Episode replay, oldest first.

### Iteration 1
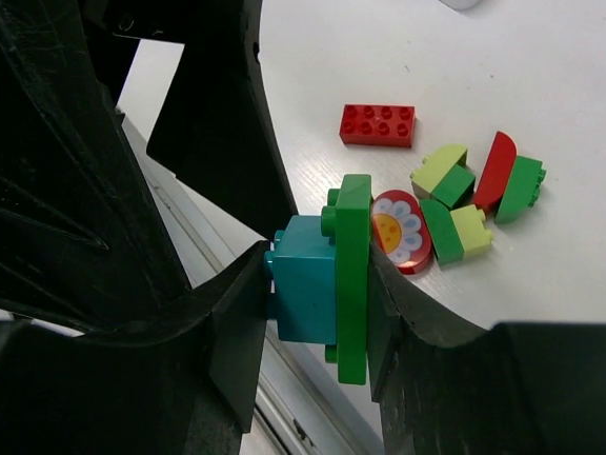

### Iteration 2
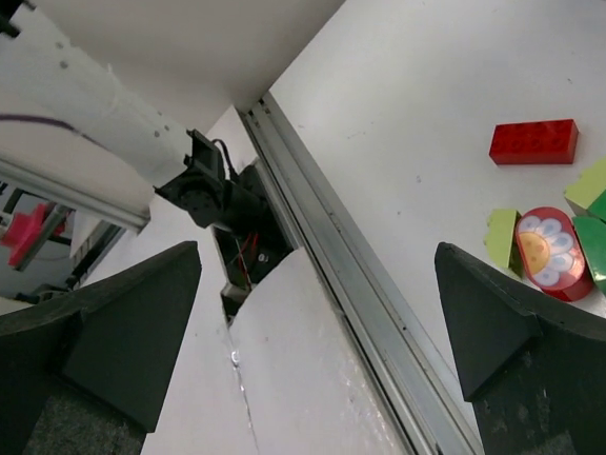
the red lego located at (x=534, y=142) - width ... 0.036 meters
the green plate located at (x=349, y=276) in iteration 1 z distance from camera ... 0.122 meters
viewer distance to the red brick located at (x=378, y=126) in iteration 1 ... 0.357 meters
